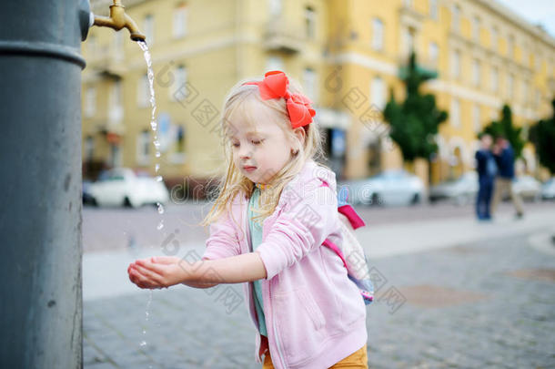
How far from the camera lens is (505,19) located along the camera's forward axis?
3656 cm

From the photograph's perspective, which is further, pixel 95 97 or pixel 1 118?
pixel 95 97

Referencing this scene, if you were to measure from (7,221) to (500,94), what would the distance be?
40784 millimetres

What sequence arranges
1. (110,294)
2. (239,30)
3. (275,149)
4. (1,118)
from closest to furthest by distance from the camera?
(1,118), (275,149), (110,294), (239,30)

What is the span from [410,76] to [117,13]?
22.8m

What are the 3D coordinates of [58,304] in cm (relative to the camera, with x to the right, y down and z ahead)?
(-50, 27, 117)

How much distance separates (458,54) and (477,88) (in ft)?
10.7

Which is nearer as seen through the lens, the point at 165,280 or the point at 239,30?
the point at 165,280

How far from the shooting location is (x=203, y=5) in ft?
74.5

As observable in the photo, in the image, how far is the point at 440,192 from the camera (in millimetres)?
22781

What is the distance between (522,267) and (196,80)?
773 inches

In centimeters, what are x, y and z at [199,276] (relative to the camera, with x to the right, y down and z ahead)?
(-18, 21, 116)

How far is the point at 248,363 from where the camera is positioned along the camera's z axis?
8.43 ft

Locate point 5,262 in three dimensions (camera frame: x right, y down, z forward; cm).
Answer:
(-58, 17, 109)

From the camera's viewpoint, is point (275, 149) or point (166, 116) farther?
point (166, 116)

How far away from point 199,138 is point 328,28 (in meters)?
8.28

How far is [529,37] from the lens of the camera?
40.3 meters

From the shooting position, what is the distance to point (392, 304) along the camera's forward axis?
375 cm

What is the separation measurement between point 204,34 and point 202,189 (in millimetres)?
22243

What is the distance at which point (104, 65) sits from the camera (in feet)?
84.1

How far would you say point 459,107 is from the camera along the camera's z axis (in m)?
33.1

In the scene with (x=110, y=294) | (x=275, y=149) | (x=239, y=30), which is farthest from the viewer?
(x=239, y=30)

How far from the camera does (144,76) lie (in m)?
25.1
